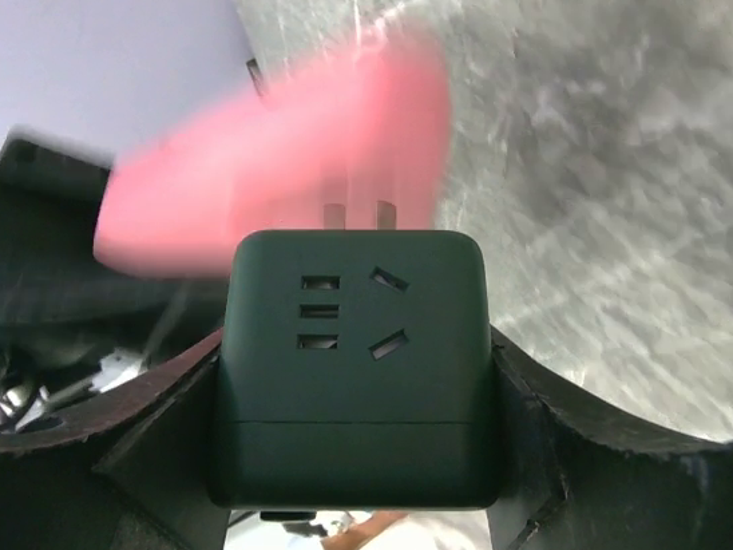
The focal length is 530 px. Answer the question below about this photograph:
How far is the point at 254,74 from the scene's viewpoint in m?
0.752

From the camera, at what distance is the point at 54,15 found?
0.588 metres

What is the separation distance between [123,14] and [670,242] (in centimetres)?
66.7

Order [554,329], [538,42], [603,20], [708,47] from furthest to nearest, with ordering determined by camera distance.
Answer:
[554,329] > [538,42] > [603,20] > [708,47]

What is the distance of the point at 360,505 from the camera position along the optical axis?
0.096 m

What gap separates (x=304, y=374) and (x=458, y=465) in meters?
0.033

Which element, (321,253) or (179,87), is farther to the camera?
(179,87)

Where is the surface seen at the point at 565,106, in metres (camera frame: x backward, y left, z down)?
(-0.185, -0.071, -0.061)

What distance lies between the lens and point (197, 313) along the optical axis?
22.3 cm

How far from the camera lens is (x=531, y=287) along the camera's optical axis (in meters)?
0.291

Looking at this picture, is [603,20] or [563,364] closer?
[603,20]

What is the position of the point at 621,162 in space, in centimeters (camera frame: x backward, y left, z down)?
(-17.5, -8.7, -3.8)

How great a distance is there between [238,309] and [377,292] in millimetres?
29

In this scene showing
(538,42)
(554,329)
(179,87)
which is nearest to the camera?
(538,42)

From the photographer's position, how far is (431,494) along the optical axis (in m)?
0.095

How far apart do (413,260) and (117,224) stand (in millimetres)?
126

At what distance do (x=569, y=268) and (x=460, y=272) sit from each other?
150 mm

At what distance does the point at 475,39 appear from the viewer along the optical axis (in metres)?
0.213

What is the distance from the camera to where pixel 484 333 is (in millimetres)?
109

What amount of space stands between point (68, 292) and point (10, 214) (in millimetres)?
47

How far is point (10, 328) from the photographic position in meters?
0.198

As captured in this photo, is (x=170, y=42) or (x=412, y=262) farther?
(x=170, y=42)

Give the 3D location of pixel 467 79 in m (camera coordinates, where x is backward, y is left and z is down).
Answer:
(-0.236, -0.046, -0.089)
